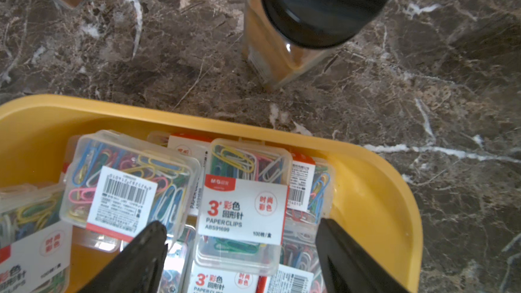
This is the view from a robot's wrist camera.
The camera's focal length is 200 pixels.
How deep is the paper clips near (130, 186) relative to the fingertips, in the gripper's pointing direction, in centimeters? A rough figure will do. 2 centimeters
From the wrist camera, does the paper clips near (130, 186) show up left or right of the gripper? left
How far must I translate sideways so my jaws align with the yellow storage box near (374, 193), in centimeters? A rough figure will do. 8 centimeters to the right
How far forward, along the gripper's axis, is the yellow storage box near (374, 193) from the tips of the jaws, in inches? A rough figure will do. 1 inch
